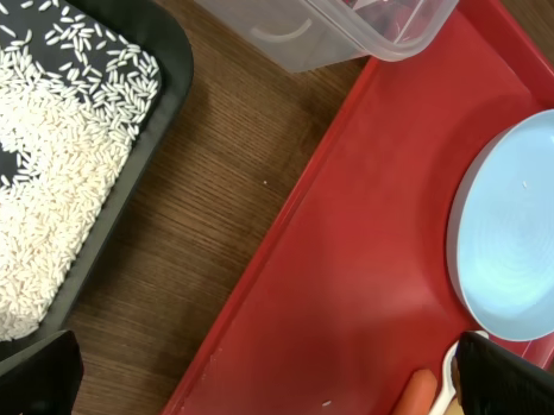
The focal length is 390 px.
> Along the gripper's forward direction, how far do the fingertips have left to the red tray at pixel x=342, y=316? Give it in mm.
~141 millimetres
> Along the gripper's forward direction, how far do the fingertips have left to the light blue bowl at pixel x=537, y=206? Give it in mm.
~220 millimetres
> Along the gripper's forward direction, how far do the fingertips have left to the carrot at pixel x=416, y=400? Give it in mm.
~126 millimetres
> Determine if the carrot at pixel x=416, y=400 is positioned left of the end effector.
No
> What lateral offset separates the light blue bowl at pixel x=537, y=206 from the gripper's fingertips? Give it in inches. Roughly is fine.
Right 9 inches
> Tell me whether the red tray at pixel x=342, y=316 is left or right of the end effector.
Right
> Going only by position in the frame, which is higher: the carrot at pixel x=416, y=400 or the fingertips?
The fingertips
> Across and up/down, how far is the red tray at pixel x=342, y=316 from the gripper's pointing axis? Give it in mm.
Right 51 millimetres, then down 111 millimetres
